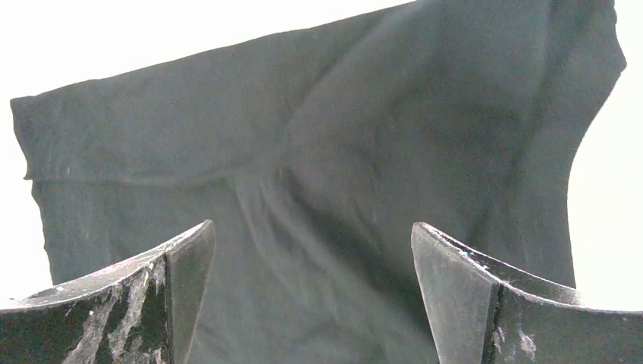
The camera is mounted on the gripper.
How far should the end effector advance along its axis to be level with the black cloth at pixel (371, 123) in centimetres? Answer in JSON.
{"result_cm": 9.6}
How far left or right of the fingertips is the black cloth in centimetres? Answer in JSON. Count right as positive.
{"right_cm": 3.8}
